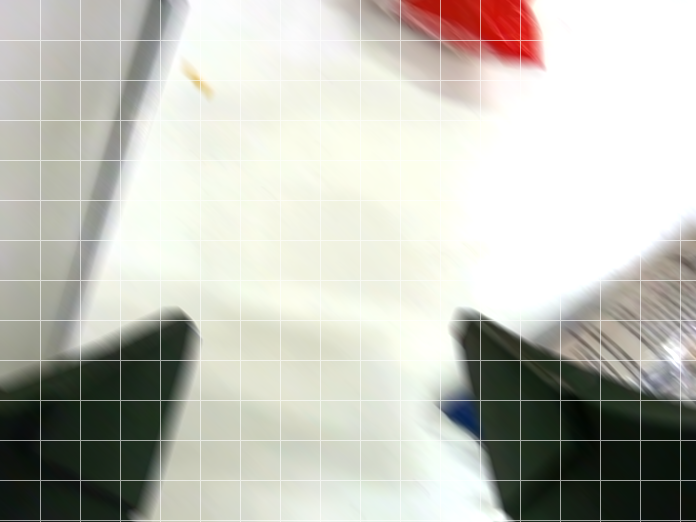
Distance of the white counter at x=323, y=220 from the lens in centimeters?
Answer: Close to 24 cm.
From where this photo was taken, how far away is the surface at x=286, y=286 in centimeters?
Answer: Depth: 24 cm.
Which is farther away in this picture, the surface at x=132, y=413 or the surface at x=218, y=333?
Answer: The surface at x=218, y=333 lies farther out.
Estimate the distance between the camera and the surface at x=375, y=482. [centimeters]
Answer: Roughly 23 cm.
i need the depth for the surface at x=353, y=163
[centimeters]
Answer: About 24 cm from the camera.
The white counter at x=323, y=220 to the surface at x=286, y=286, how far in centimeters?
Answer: Looks like 4 cm.
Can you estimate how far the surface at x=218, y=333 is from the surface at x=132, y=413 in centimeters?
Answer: approx 15 cm
